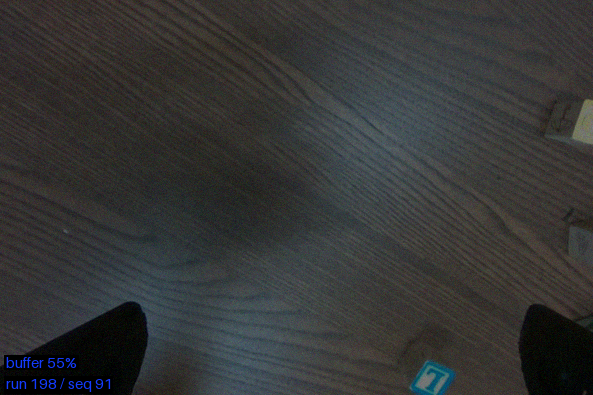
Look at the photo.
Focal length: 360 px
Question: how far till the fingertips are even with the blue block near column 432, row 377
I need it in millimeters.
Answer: 129 millimeters.

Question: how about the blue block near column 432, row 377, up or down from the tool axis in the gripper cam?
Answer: Down.

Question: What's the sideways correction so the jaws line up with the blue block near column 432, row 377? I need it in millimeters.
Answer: Right by 85 millimeters.

